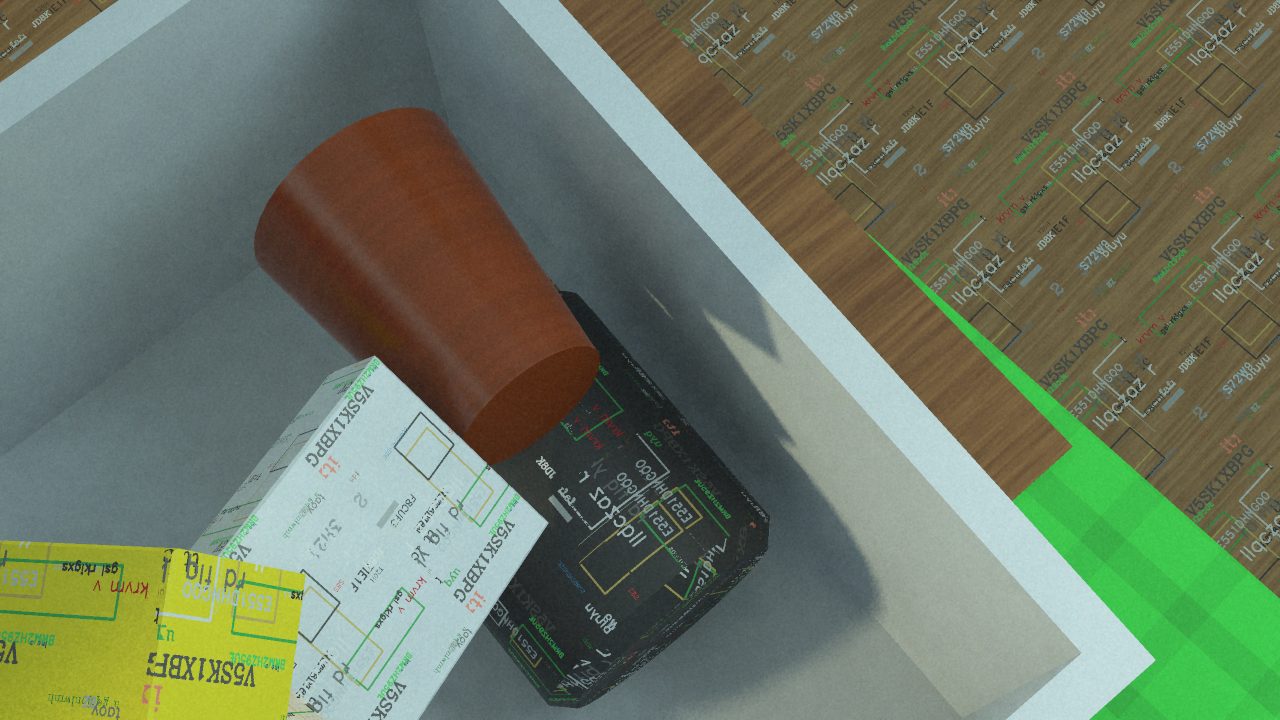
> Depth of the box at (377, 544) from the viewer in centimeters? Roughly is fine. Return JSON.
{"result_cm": 44}
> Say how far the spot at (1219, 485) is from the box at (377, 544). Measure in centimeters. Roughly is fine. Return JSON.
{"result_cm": 117}
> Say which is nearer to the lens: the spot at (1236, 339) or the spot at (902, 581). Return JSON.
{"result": "spot at (902, 581)"}
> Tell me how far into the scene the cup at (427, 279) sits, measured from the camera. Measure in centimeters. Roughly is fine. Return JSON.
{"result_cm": 46}
